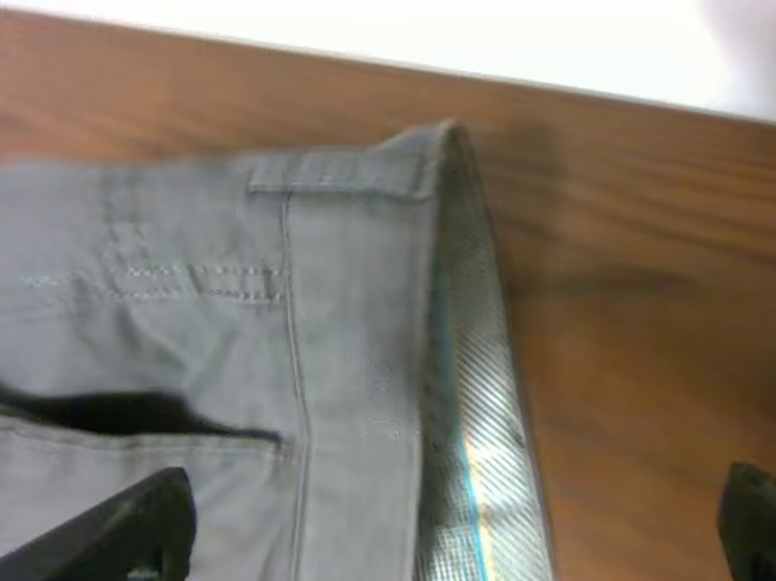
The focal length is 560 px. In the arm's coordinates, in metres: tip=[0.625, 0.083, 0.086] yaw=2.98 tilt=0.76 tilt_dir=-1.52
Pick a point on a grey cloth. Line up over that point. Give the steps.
Grey cloth: at (209, 283)
Going straight down, the gripper lands at: (505, 502)
Gap right in the picture ≈ -0.076 m
Gap up in the picture ≈ 0.057 m
Picture right, in the arm's axes = (cos(yaw), sin(yaw)) = (cos(2.98), sin(2.98)) = (-0.987, 0.161)
Picture up, in the arm's axes = (-sin(yaw), cos(yaw)) = (-0.161, -0.987)
Move = gap right * picture right + gap up * picture up = -0.076 * (-0.987, 0.161) + 0.057 * (-0.161, -0.987) = (0.066, -0.068) m
Target = tip + move = (0.625, 0.083) + (0.066, -0.068) = (0.691, 0.015) m
Length of the move = sqrt(0.066^2 + (-0.068)^2) = 0.095 m
Already lined up (within 0.02 m)? 0.095 >= 0.02, so no
